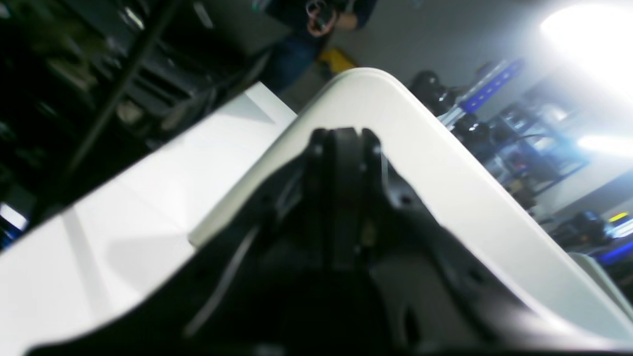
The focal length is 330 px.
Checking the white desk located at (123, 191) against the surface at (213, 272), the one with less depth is the surface at (213, 272).
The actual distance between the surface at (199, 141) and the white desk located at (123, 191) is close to 25.7 centimeters.
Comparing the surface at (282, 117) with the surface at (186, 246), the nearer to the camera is the surface at (186, 246).
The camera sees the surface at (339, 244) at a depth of 10.2 centimeters.
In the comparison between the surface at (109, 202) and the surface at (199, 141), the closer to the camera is the surface at (109, 202).
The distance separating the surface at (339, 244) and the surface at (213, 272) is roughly 4.6 centimeters.
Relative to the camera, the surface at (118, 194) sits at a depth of 60.3 centimeters.
